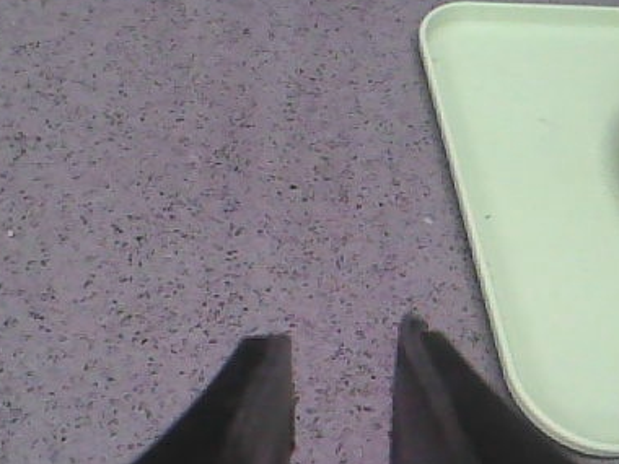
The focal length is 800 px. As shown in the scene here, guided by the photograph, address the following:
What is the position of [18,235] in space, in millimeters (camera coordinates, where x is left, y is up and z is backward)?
(119, -1, -334)

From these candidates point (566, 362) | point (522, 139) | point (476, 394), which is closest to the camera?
point (476, 394)

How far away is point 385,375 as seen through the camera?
31.0 centimetres

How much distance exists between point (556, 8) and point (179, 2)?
0.215 metres

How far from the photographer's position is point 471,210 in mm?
350

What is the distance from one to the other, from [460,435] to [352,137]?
0.311 meters

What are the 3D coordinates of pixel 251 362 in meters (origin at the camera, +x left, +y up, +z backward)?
(0.008, -0.018, -0.109)

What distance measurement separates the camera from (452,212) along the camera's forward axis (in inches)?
14.40

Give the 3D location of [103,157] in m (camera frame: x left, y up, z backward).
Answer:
(0.093, 0.034, -0.366)

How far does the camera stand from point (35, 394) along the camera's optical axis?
0.293 meters

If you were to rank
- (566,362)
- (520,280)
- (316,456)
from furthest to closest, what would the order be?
1. (520,280)
2. (566,362)
3. (316,456)

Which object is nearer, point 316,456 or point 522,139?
point 316,456

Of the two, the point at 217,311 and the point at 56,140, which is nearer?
the point at 217,311

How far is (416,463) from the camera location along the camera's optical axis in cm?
10.3

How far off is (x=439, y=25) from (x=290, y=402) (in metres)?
0.363

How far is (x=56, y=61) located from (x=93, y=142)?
61 mm

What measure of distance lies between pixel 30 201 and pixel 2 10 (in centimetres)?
13.4

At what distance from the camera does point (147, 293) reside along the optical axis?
0.323 meters

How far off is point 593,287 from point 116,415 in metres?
0.203

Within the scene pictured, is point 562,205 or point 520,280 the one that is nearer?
point 520,280

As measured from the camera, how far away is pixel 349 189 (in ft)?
1.208

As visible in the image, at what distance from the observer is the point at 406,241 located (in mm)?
352

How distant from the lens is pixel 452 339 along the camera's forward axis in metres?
0.323
